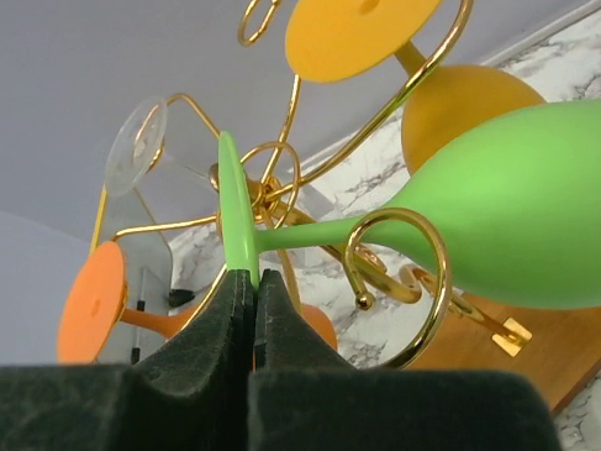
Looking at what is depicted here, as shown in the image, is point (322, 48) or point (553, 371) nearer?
point (322, 48)

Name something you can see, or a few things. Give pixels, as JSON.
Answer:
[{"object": "green wine glass", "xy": [544, 203]}]

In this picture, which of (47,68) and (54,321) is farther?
(54,321)

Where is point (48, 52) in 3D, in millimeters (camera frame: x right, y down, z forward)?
(-288, -198, 533)

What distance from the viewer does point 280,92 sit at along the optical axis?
616 millimetres

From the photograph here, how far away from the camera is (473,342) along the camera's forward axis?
0.442 meters

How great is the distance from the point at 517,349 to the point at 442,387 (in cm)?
43.0

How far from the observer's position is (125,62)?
55.4 cm

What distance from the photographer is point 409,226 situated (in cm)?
16.7

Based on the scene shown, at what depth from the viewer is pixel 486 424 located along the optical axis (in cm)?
3.1

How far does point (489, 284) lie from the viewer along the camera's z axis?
16.9cm

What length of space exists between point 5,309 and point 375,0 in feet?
2.644

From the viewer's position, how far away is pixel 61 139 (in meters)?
0.663

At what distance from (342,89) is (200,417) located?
60.7 cm

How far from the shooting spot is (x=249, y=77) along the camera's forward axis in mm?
590

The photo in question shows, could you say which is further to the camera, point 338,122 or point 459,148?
point 338,122

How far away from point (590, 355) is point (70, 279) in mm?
808

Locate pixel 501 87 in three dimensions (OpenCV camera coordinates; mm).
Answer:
(89, -62, 218)
